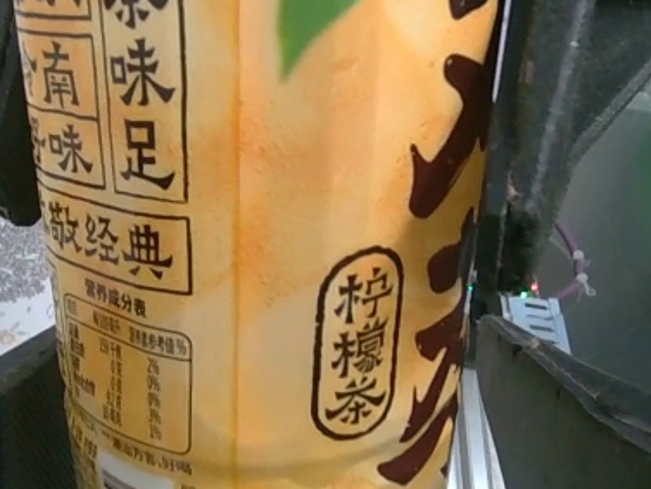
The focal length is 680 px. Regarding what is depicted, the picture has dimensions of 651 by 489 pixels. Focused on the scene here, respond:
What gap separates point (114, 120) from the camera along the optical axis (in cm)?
6.6

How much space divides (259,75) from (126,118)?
15mm

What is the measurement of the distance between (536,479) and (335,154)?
77 mm

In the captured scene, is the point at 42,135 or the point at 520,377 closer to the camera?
the point at 42,135

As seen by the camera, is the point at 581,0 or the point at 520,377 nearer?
the point at 581,0

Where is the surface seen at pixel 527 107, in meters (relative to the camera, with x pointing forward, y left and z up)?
(0.068, -0.020, 0.013)

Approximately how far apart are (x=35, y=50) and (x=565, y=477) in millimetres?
92

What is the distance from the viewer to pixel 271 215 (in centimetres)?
6.5

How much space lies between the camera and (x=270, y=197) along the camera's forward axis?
0.211 feet

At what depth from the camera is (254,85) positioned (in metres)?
0.060

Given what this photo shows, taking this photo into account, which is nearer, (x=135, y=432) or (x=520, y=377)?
(x=135, y=432)

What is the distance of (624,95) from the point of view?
0.102 m

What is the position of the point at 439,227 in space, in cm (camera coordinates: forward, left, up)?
(7.4, -1.2, 0.2)

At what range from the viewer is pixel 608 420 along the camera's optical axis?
91 mm

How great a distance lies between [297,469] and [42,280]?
40.9 centimetres

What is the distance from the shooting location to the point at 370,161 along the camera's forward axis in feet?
0.215

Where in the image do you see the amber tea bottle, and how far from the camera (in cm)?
(239, 394), 7.3 cm

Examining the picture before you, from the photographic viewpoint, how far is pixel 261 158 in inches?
2.47
